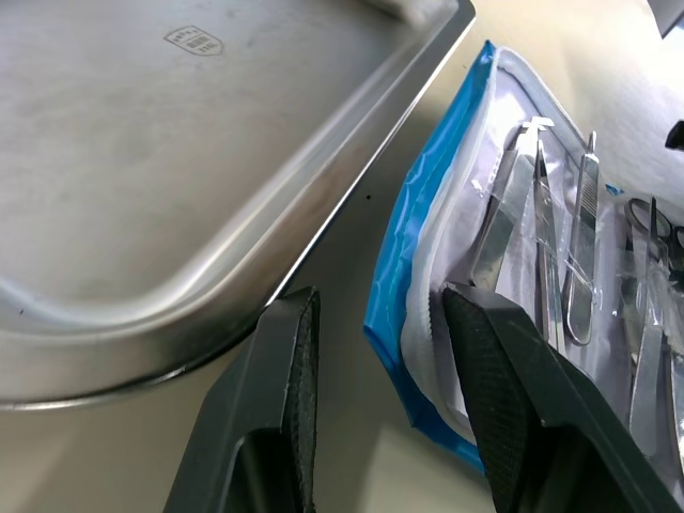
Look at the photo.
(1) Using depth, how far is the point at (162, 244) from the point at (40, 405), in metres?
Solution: Approx. 0.053 m.
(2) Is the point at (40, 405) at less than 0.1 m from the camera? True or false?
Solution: True.
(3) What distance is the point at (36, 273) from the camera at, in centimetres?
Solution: Approx. 10.3 cm.
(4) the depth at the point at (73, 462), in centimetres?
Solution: Approx. 8.2 cm.
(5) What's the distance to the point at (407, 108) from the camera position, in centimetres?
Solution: Approx. 15.1 cm.
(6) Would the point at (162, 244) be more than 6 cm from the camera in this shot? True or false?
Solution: True.
